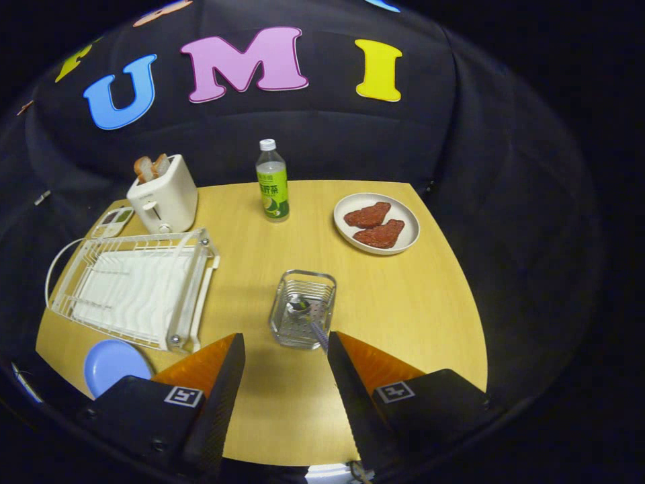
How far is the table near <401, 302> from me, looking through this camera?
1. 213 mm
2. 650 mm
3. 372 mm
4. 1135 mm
3
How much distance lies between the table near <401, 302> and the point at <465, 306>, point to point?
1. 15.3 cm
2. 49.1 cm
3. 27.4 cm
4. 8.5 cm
1
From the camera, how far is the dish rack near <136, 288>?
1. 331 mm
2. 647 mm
1
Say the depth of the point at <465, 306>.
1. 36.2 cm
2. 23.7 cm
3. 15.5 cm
1
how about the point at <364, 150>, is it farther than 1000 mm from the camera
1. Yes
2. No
2
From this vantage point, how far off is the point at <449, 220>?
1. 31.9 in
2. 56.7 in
1
